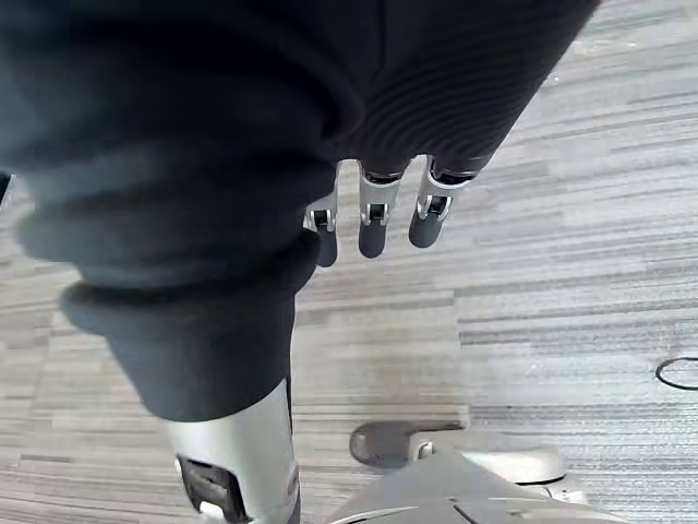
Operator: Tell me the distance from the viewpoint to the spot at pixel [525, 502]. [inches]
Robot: 5.8in
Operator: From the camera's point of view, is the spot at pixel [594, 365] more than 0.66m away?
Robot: nope
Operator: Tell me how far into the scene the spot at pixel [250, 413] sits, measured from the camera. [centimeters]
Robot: 7.5cm
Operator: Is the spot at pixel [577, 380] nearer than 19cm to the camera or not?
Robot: nope
